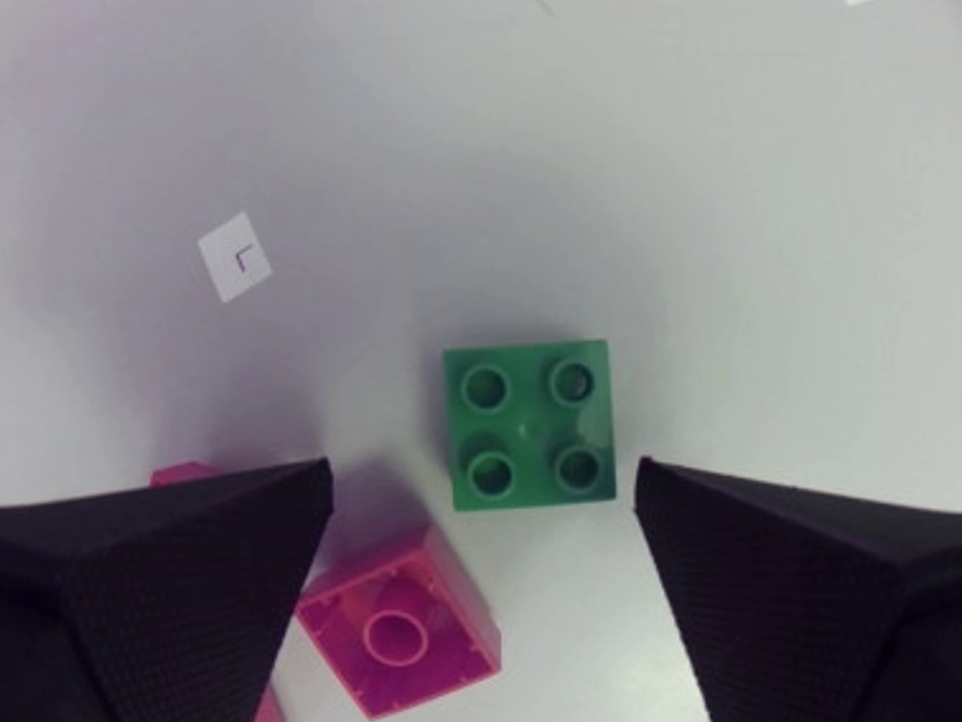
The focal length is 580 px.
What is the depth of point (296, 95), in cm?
13.4
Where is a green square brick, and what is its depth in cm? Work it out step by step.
Location: (528, 428)
Opposite edges: (524, 343), (535, 508)
Size in pixels = √((535 - 524)² + (508 - 343)²) = 165 px
Physical size ≈ 3.2 cm
Depth = focal length × physical size / size in pixels = 580 × 3.2 / 165 = 11.2 cm
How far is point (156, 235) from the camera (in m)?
0.13
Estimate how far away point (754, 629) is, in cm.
6.6
